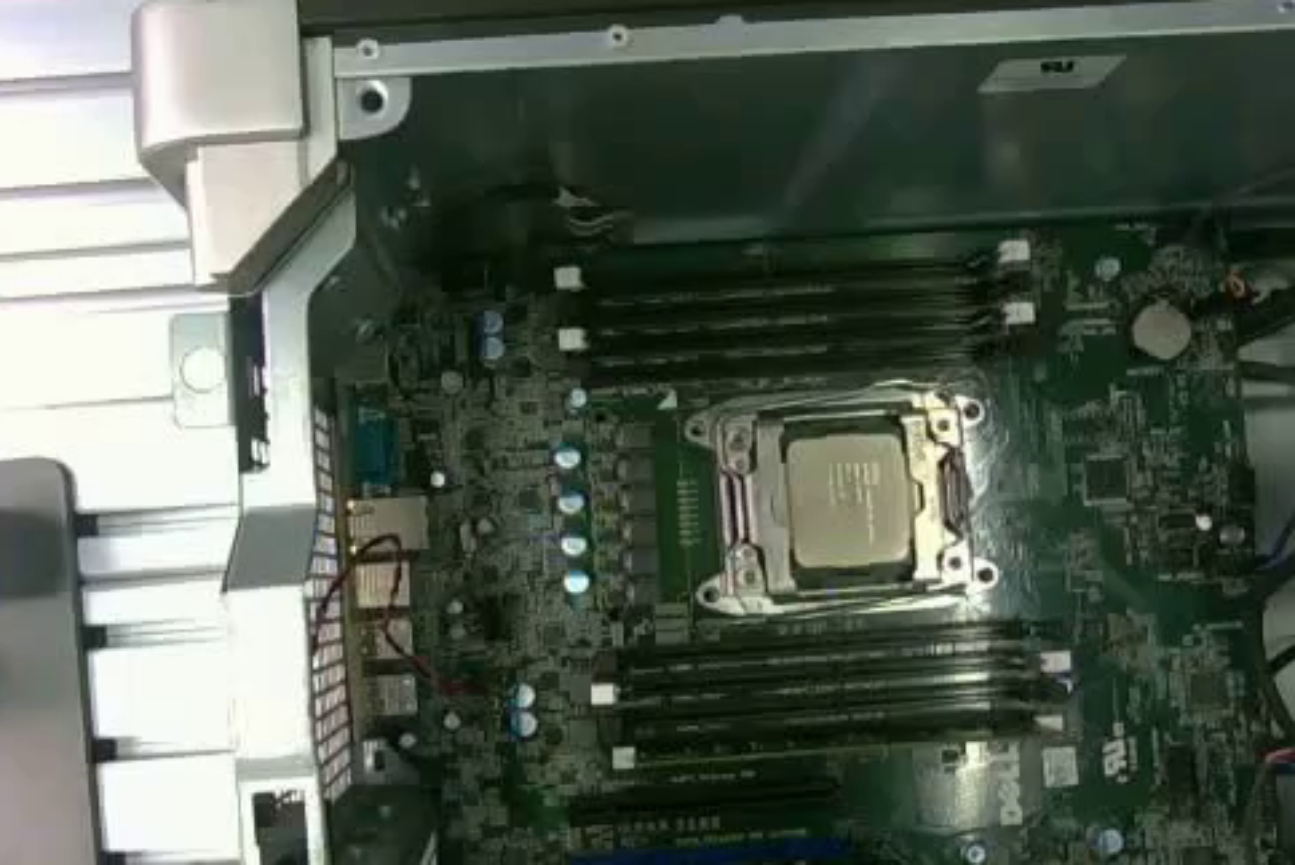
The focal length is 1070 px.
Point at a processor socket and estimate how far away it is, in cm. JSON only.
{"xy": [841, 486], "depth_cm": 35.2}
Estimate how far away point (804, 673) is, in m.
0.356
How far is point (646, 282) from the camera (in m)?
0.358
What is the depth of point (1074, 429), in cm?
36.2
